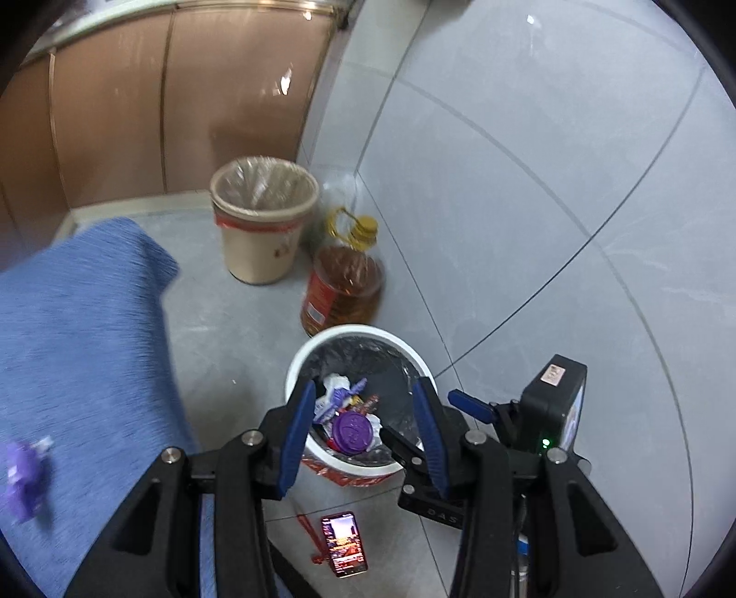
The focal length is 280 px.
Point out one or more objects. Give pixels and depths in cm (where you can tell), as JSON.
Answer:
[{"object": "beige bin", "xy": [261, 225], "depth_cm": 57.2}, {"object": "oil bottle", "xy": [342, 288], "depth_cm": 57.9}, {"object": "phone", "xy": [344, 544], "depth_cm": 44.9}, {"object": "small purple scrap", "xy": [25, 479]}]

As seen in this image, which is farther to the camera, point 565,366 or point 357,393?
point 357,393

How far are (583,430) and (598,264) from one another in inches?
7.44

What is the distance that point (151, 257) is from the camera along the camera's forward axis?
0.220 m

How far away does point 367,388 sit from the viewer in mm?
563

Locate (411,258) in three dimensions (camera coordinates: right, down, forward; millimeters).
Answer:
(93, -99, 545)

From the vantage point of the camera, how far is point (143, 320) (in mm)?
175

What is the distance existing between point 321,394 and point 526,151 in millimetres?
558

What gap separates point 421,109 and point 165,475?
62.2 centimetres

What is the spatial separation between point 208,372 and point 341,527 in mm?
470

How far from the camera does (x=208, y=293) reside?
0.712 metres

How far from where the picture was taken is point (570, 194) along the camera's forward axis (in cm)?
23.7

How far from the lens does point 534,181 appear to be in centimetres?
27.8

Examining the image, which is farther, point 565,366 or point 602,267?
point 602,267

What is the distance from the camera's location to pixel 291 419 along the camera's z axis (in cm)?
8.9

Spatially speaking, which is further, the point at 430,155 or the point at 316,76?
the point at 316,76

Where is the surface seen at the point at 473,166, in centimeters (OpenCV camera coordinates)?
(16.6, -21.7, 36.8)

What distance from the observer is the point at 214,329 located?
2.170 feet
